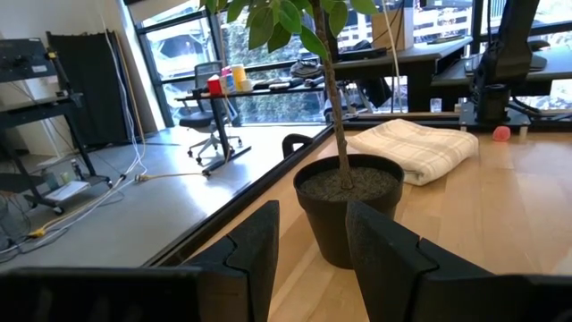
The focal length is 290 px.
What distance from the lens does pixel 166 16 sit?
157.63 inches

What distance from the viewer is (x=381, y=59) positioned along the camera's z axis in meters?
1.08

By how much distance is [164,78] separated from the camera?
4.41m

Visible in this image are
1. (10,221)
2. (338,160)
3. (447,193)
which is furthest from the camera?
(10,221)

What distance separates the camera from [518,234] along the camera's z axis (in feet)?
1.08

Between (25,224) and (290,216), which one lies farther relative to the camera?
(25,224)

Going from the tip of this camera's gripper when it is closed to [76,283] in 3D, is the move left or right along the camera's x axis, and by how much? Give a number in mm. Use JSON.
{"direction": "left", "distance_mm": 37}

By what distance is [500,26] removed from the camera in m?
0.56

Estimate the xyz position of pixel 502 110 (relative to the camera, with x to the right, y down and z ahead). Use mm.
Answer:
(460, -115, 615)

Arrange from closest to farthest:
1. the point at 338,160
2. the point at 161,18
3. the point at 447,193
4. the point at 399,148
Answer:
the point at 338,160 < the point at 447,193 < the point at 399,148 < the point at 161,18

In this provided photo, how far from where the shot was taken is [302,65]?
2.61 metres

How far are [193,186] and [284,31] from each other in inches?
102.18

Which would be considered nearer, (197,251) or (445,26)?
(197,251)

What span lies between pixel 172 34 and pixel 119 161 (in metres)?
1.92

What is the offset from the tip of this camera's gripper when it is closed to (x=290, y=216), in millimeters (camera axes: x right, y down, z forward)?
(-8, 61, 337)

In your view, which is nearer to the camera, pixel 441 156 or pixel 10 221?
pixel 441 156

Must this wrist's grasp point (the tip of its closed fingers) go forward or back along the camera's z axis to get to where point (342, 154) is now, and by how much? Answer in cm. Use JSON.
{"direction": "forward", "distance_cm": 21.0}

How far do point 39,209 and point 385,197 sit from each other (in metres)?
3.49

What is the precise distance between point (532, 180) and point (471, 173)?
7.9 centimetres

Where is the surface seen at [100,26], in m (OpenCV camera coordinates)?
(-2.593, -1.894, 3.941)

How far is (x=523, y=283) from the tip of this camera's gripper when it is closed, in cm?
7.6

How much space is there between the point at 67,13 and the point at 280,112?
3007mm

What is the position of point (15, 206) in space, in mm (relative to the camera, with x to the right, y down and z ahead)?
(-2574, 398, 2698)

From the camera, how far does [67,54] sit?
12.070 feet

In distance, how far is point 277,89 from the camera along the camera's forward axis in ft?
7.54

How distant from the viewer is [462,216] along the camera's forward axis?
37.6 cm

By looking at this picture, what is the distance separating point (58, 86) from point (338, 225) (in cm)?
333.3
